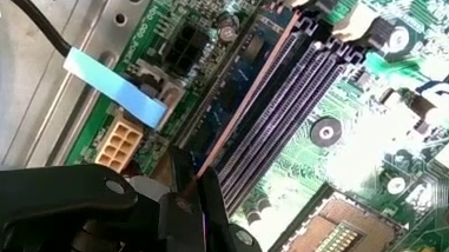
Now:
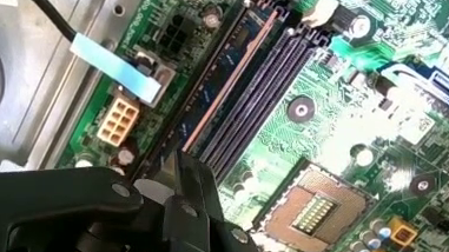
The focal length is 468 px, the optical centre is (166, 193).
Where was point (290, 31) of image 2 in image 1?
[317, 45]
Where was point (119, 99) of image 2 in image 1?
[120, 122]
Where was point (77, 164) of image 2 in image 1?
hidden
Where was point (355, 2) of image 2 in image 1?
[392, 12]
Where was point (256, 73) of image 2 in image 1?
[277, 92]
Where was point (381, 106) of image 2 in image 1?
[416, 128]
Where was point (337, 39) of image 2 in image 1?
[372, 55]
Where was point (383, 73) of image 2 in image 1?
[423, 93]
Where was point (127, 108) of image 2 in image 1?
[129, 132]
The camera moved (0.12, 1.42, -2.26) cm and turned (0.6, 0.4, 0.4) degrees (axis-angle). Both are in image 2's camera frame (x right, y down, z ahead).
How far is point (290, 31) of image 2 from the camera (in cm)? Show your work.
Same point in image 1: (317, 45)
Lens distortion: small
Without the rotation = (317, 45) rotated by (-0.6, -0.4, -0.4) degrees = (312, 50)
Parallax in x = 312 − 290 = 22 px
Pixels from centre = 312 − 166 = 146 px
Depth = (focal length × move right − pixels from centre × move ahead) ÷ parallax = (468 × 0.12 − 146 × (-2.26)) ÷ 22 = (56.16 − (-329.96)) ÷ 22 = 386.12 ÷ 22 = 17.6 cm
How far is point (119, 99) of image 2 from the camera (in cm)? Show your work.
Same point in image 1: (120, 122)
Lens distortion: small
Without the rotation = (120, 122) rotated by (-0.6, -0.4, -0.4) degrees = (116, 127)
Parallax in y = 127 − 99 = 28 px
Pixels from centre = 127 − 193 = -66 px
Depth = (focal length × move down − pixels from centre × move ahead) ÷ parallax = (468 × 1.42 − (-66) × (-2.26)) ÷ 28 = (664.56 − 149.16) ÷ 28 = 515.4 ÷ 28 = 18.4 cm
